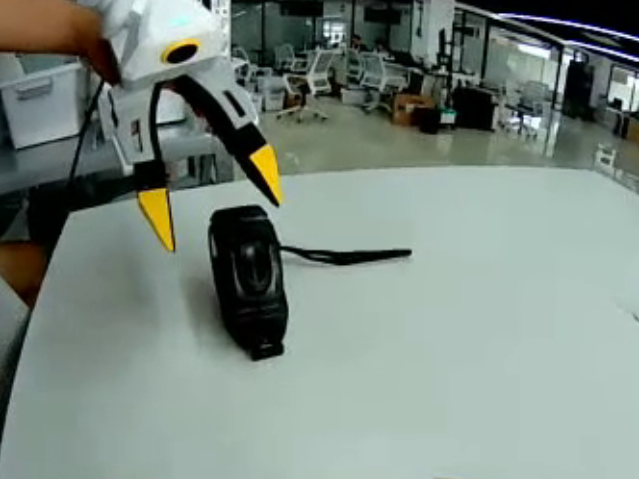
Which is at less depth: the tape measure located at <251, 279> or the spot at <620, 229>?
The tape measure located at <251, 279>, by the look of it.
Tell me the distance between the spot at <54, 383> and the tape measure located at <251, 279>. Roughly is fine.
Approximately 7 inches.
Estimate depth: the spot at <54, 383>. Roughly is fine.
Maybe 9 inches.
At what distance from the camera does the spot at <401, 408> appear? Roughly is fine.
Its depth is about 10 inches.
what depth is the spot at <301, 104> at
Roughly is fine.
I'd say 182 inches.
